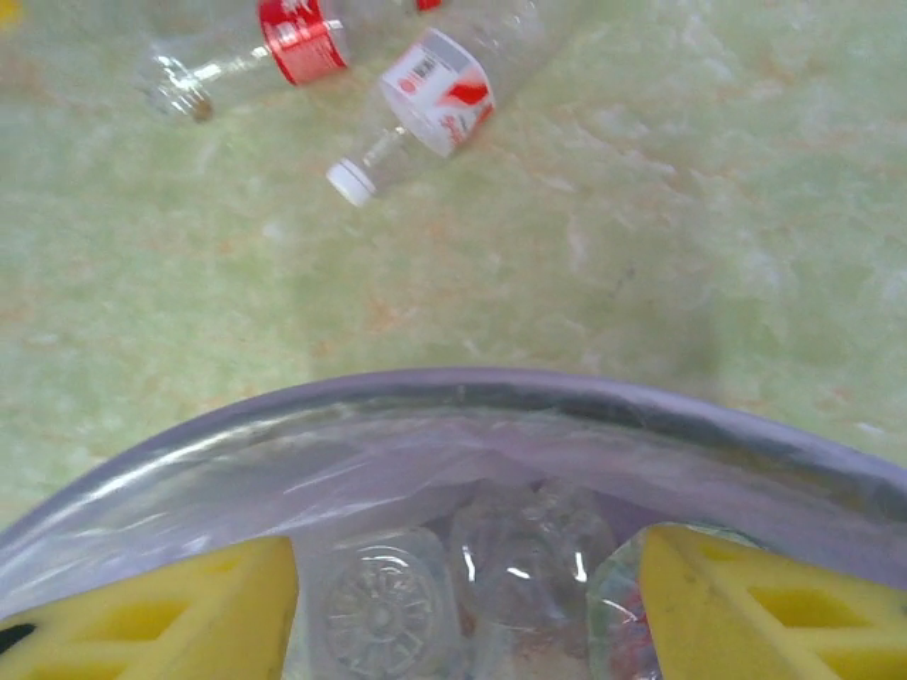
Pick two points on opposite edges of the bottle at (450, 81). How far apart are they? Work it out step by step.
Actual size ≈ 6.8 cm
Opposite edges: (414, 44), (486, 118)
Apparent size = √((486 − 414)² + (118 − 44)²) = 103 px
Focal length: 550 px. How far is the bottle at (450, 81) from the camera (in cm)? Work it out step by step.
Depth = focal length × actual size ÷ apparent size = 550 × 6.8 ÷ 103 = 36.3 cm
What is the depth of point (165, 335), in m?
0.43
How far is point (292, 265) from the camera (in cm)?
41.8
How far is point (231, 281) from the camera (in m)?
0.43
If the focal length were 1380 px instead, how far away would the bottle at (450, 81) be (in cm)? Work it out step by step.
Depth = focal length × actual size ÷ apparent size = 1380 × 6.8 ÷ 103 = 91.1 cm
